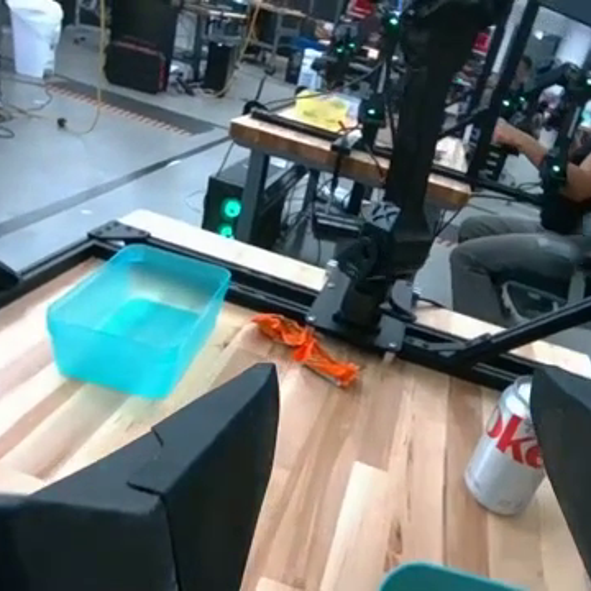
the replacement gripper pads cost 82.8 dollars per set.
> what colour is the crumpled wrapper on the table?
the crumpled wrapper is orange.
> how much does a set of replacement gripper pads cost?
a set costs 82.8 dollars.
> To line the hand up with the silver can near column 506, row 452, how far left or right, and how far up or down in meters?
right by 0.116, then down by 0.232
> Tell me how much farther the gripper must advance to line up with the silver can near column 506, row 452. (in meters)
0.300
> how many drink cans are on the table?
there is one drink can on the table.
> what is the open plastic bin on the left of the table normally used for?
holding or storing things
